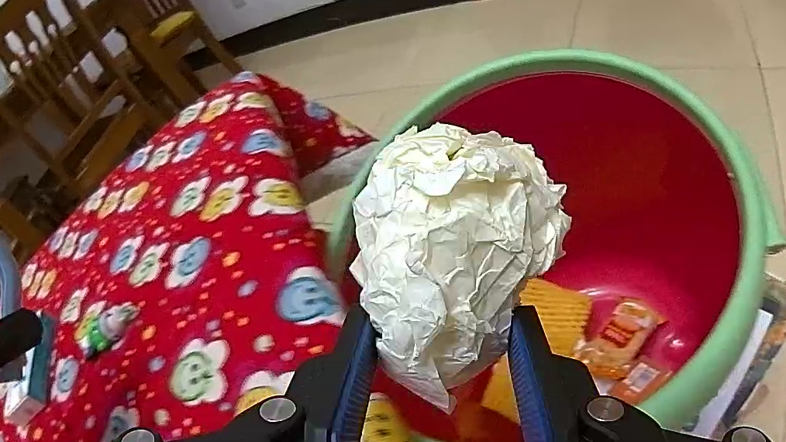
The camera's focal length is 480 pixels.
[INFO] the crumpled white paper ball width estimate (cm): 4.5
